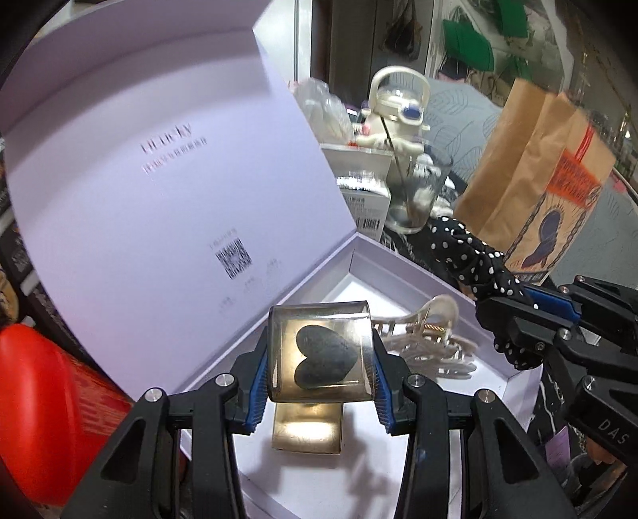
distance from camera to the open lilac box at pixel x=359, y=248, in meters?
The camera is 0.228 m from the open lilac box at pixel x=359, y=248.
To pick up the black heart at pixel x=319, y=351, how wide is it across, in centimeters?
About 2.1 cm, judging by the image.
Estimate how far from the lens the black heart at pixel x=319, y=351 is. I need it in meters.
I'd estimate 0.091 m.
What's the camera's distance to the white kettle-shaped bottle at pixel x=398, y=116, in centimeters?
27.4 cm or so.
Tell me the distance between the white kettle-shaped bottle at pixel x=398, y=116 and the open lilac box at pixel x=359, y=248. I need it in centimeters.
Approximately 20.8 cm.
